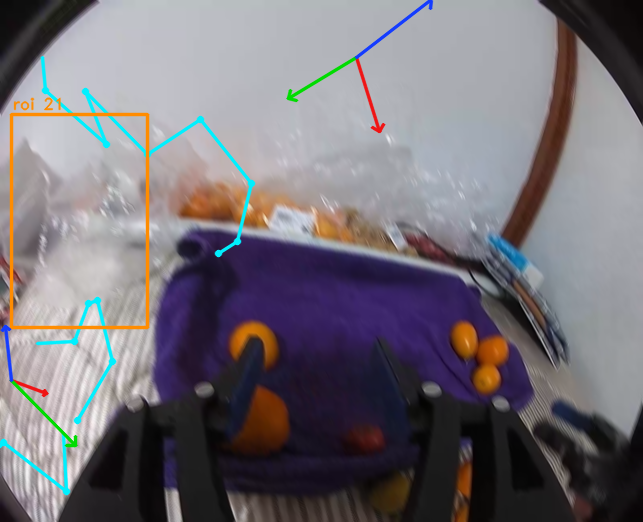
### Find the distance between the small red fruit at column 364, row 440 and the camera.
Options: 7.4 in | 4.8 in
4.8 in

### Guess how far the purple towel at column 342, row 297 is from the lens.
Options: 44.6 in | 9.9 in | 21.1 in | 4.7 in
9.9 in

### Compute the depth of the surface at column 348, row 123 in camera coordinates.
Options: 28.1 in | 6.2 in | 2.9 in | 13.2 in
13.2 in

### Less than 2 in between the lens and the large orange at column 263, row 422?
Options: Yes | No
No

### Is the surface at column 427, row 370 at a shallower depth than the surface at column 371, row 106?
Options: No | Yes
Yes

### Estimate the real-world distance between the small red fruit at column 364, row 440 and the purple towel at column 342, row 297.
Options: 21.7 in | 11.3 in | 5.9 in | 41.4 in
5.9 in

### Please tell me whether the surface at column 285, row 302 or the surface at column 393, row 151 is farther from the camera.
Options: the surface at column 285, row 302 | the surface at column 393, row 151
the surface at column 393, row 151

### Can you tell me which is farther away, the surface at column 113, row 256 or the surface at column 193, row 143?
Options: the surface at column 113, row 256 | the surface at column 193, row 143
the surface at column 193, row 143

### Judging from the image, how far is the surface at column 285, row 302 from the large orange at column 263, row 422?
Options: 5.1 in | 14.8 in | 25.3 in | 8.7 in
5.1 in

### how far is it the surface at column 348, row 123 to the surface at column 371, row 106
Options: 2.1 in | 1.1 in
2.1 in

